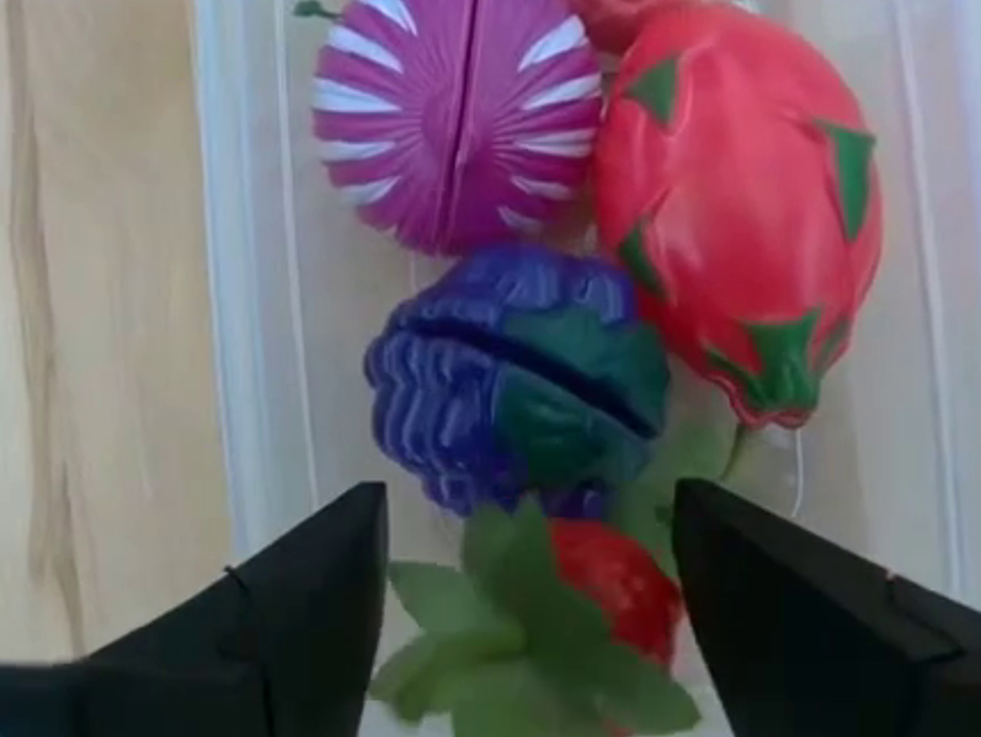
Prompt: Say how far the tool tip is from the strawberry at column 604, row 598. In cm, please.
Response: 1.8

